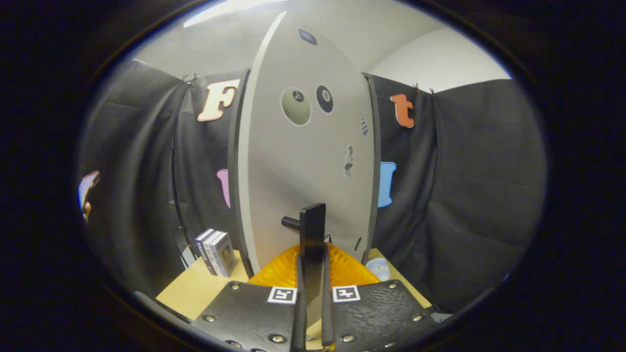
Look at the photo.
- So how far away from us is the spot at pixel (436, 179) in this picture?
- 88 centimeters
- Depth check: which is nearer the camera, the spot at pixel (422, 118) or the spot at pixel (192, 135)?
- the spot at pixel (192, 135)
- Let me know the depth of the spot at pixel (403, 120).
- 85 centimeters
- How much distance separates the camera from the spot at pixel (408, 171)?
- 91 centimeters
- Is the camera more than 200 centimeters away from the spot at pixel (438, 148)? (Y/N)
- N
